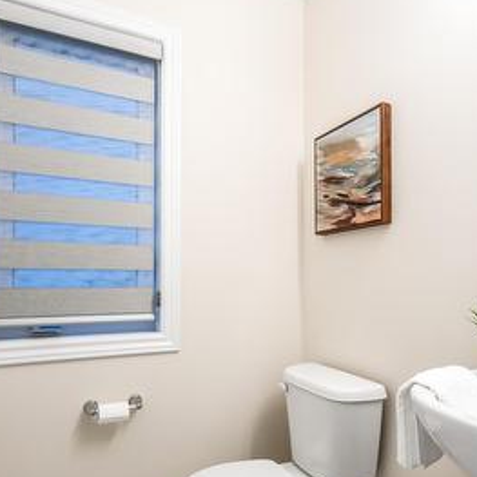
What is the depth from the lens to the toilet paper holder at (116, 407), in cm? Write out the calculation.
Edge pixels: (83, 413), (143, 405)
Physical size across the line of sight ≈ 21.7 cm
Size in pixels = √((143 − 83)² + (413 − 405)²) = 61 px
Focal length ≈ 440 px
Distance = focal length × physical size ÷ size in pixels = 440 × 21.7 ÷ 61 = 156.5 cm
